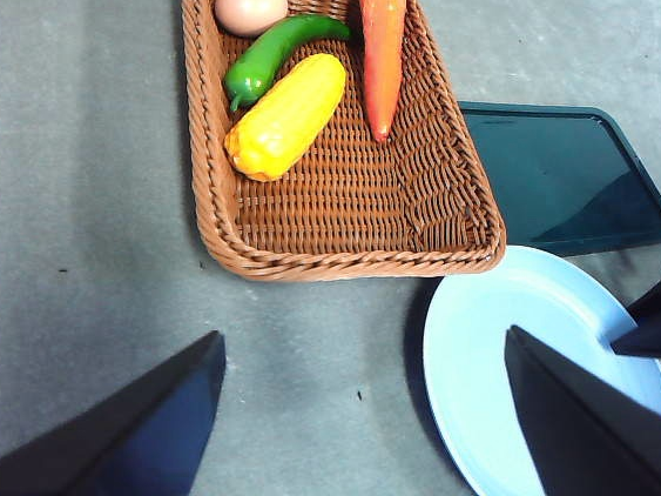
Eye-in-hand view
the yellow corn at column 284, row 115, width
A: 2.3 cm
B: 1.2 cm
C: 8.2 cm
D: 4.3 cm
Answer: D: 4.3 cm
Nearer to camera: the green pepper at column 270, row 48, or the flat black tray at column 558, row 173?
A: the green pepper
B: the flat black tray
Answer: A: the green pepper
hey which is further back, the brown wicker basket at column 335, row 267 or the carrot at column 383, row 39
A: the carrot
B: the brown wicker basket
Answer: A: the carrot
